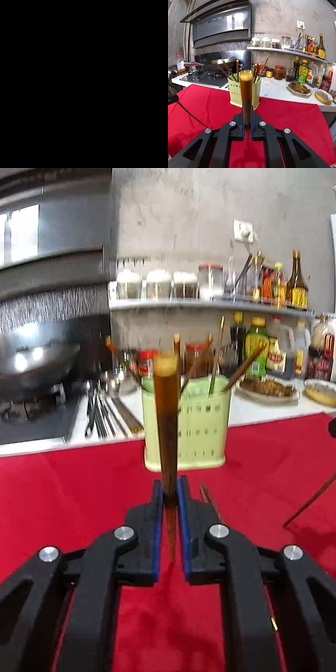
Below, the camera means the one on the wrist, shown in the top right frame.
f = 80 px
<question>Roughly how far is the white counter seen at <278, 93> from the red cloth seen at <291, 116> in the actual scene?</question>
<answer>roughly 22.1 cm</answer>
<question>From the camera's point of view, which is nearer: the white counter seen at <278, 93> or the gas stove seen at <207, 78>?</question>
<answer>the white counter</answer>
<question>Can you estimate how far the pale green utensil holder seen at <235, 92> is from the spot at <227, 99>?</question>
<answer>roughly 10.2 cm</answer>
<question>So how far away from us is the red cloth seen at <291, 116> in this picture?</question>
<answer>roughly 31.3 cm</answer>
